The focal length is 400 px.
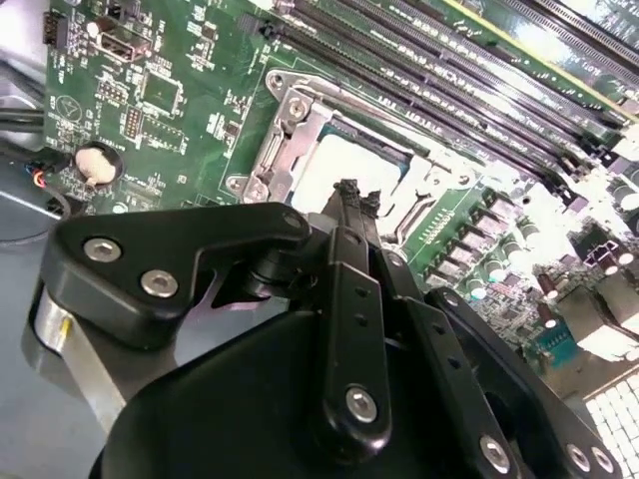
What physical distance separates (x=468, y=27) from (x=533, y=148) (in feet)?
0.192

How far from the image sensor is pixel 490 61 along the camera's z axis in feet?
0.491

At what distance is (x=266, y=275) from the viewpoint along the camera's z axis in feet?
0.352

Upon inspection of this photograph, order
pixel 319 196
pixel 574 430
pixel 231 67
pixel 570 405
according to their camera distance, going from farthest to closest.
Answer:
pixel 570 405 → pixel 319 196 → pixel 231 67 → pixel 574 430

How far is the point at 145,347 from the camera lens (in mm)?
71

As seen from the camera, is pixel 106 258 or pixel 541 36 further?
pixel 541 36

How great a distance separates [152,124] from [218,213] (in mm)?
111

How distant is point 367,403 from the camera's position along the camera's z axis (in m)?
0.063

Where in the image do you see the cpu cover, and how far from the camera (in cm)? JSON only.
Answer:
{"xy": [300, 119], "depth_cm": 16.9}

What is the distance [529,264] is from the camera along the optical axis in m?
0.204

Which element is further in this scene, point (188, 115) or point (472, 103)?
point (188, 115)

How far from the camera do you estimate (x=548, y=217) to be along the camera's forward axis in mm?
188

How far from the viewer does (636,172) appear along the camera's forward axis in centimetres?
16.9

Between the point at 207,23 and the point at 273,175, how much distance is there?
68 mm

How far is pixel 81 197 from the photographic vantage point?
21.5cm

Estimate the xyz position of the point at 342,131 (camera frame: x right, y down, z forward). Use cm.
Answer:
(1.1, -4.6, 17.1)

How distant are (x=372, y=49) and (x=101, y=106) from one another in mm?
127

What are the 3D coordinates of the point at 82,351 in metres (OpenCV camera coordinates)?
(-0.042, 0.020, 0.069)
